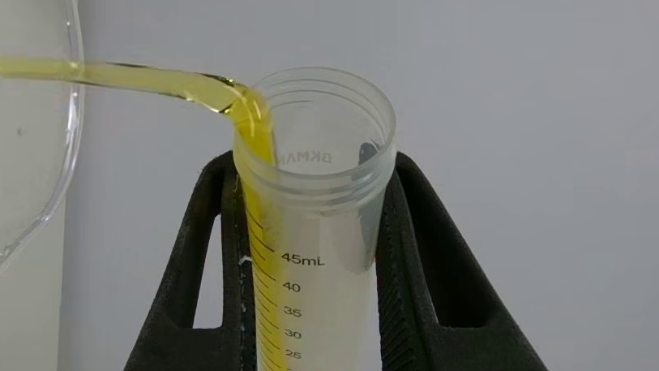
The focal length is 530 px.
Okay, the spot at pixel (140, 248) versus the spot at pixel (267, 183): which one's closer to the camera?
The spot at pixel (267, 183).
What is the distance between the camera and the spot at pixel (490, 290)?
Approximately 0.116 m.
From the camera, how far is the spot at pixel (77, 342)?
Approximately 0.344 m.
